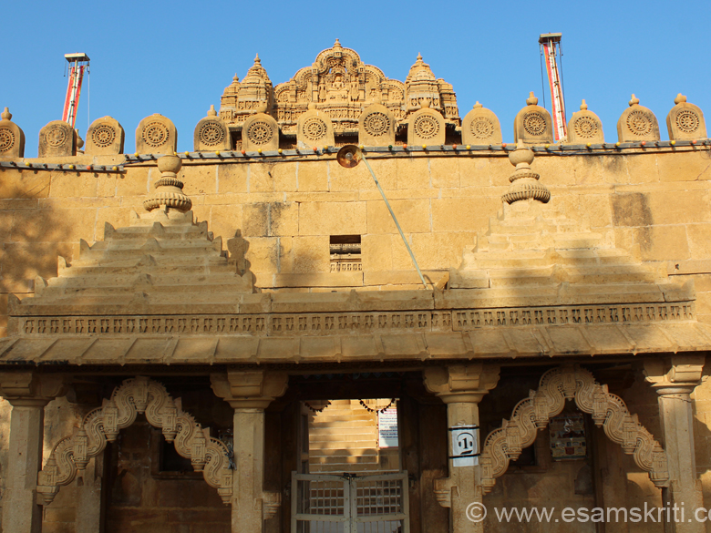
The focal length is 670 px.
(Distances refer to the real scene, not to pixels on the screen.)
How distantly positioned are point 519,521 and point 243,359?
17.5ft

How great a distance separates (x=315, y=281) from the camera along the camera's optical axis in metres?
10.5

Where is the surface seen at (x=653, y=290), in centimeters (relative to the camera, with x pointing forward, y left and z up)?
(746, -330, -26)

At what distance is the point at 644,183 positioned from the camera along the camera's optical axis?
10934mm

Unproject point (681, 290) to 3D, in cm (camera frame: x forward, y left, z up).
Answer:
(743, -360, -26)

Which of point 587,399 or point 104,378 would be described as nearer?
point 587,399

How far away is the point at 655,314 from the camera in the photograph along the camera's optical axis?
7445 mm

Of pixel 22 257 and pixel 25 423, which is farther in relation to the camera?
pixel 22 257

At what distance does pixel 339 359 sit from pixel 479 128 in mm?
5839

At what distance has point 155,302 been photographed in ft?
24.7

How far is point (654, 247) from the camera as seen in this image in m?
10.7

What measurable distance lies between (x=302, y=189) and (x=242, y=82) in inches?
566

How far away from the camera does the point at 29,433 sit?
732 centimetres

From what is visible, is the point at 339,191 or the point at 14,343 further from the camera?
the point at 339,191

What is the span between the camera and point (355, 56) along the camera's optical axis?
2474cm

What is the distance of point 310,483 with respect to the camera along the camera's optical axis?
9647 mm

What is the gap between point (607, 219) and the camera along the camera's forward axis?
10.8 metres

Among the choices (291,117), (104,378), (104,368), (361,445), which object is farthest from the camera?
(291,117)

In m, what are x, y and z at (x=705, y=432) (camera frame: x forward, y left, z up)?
(10.02, -5.20, -2.47)

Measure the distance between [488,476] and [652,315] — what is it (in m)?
2.53

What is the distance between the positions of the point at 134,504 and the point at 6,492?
3.01 metres

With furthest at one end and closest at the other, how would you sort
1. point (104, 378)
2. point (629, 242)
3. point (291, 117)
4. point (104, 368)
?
point (291, 117), point (629, 242), point (104, 378), point (104, 368)

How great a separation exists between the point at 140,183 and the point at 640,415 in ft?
28.4
